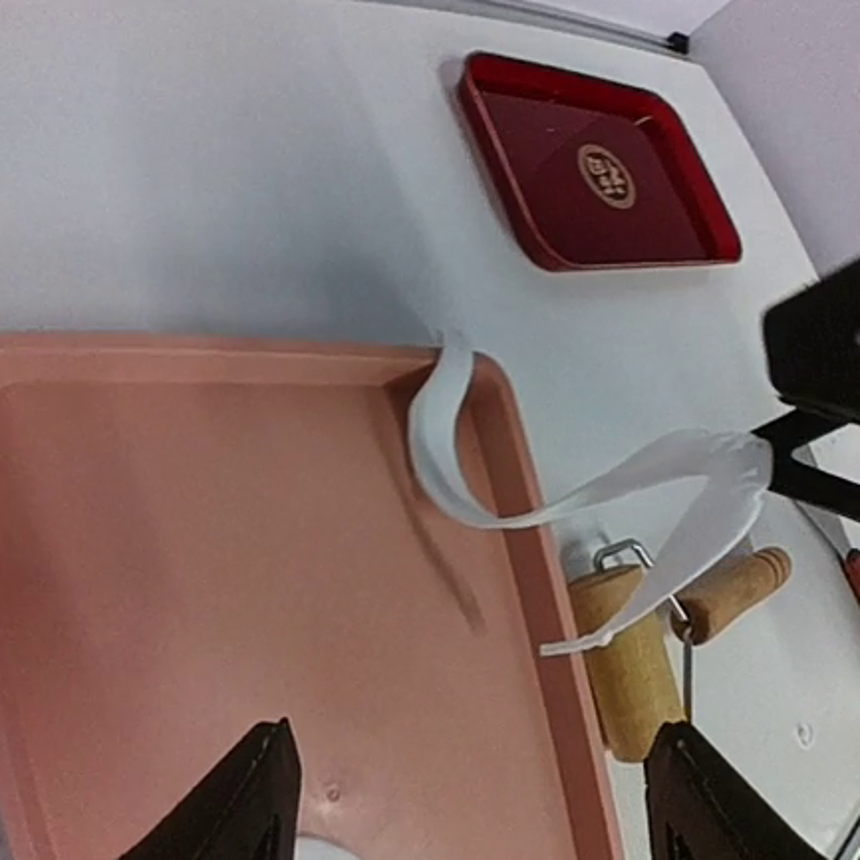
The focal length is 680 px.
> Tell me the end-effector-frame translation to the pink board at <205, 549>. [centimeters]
10.0 centimeters left, then 5.5 centimeters down, then 11.9 centimeters forward.
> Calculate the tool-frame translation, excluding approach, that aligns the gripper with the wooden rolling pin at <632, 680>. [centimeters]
6.9 centimeters right, then 15.3 centimeters down.
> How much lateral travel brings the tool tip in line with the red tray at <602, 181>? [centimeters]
8.5 centimeters right.
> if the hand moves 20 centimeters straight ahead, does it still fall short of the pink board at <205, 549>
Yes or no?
No.
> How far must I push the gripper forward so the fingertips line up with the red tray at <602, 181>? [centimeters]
42.6 centimeters.
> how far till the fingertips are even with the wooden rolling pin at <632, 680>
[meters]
0.148 meters.
